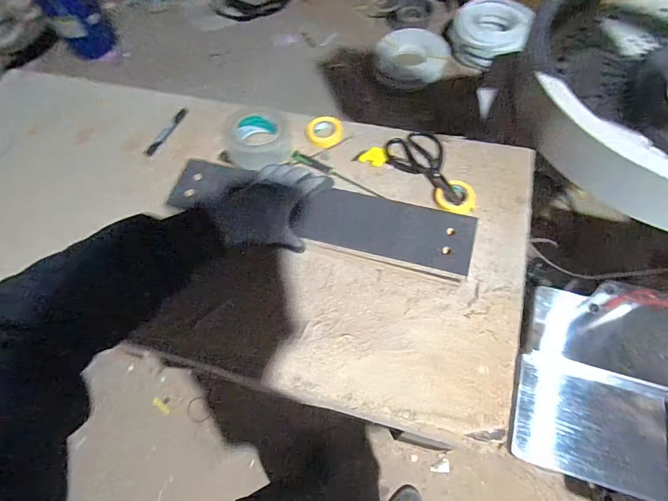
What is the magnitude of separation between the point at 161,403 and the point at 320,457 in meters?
0.603

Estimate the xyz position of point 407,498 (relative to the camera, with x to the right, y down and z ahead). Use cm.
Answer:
(24.6, 81.3, 125.2)

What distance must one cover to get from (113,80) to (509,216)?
7.187 feet

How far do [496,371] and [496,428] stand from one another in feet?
0.237

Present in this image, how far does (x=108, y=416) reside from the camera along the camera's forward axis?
1.380m

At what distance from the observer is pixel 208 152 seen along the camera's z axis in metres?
0.790

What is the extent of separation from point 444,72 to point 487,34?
25.1cm

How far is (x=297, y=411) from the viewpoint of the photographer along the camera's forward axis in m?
1.411

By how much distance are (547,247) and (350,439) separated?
985 millimetres

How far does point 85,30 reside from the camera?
2.068 m

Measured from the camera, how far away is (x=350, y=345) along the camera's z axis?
563 mm

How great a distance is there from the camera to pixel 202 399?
4.777 feet

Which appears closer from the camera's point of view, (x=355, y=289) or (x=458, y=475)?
(x=355, y=289)

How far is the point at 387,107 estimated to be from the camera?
6.829ft

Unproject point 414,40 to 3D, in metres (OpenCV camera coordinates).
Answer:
(0.418, -1.084, 1.969)

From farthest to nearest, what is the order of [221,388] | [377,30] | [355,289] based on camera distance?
[377,30]
[221,388]
[355,289]

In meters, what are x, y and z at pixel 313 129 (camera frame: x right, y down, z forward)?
(-0.037, -0.230, 0.738)

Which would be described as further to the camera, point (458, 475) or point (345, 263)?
point (458, 475)

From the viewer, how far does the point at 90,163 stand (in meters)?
0.832

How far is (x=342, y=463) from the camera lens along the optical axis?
132.9 centimetres

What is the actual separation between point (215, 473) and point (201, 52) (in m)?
1.819

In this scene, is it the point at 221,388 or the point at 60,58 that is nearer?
the point at 221,388

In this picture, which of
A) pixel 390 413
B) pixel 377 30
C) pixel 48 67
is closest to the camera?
pixel 390 413
